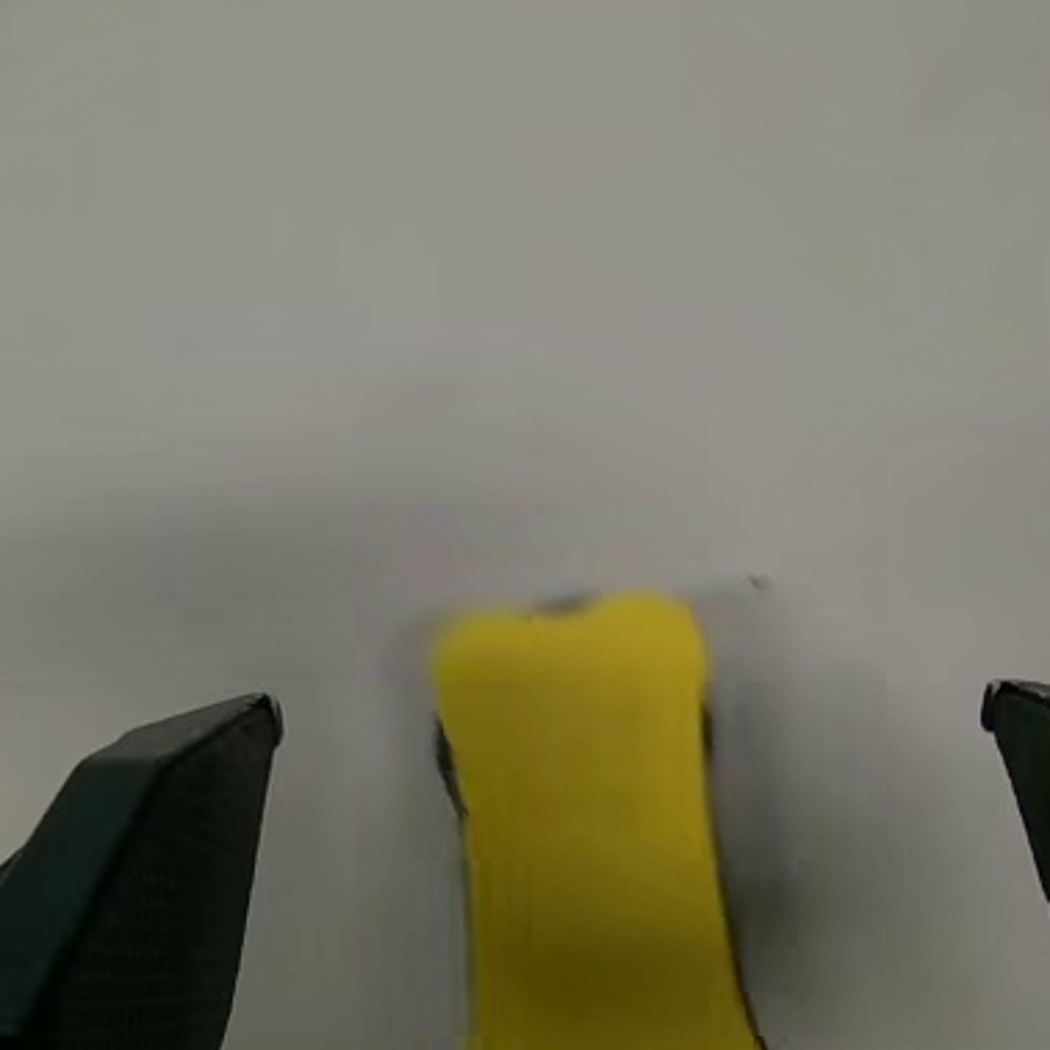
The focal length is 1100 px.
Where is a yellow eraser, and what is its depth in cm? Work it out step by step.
Location: (605, 910)
Opposite edges: (467, 932), (726, 899)
Size in pixels = sqrt((726 - 467)**2 + (932 - 899)**2) = 261 px
Real size ~ 2.8 cm
Depth = focal length * real size / size in pixels = 1100 * 2.8 / 261 = 11.8 cm
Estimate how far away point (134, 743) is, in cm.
8.2
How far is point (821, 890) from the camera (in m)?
0.130
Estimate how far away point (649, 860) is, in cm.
12.2
